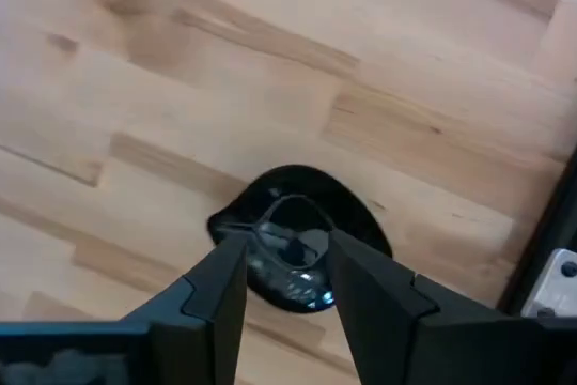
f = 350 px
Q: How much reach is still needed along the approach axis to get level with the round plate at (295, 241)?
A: 96mm.
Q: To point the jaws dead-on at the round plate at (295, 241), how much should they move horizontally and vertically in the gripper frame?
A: Right: 10mm, down: 50mm.
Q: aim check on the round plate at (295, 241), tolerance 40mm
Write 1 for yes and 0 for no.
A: 0
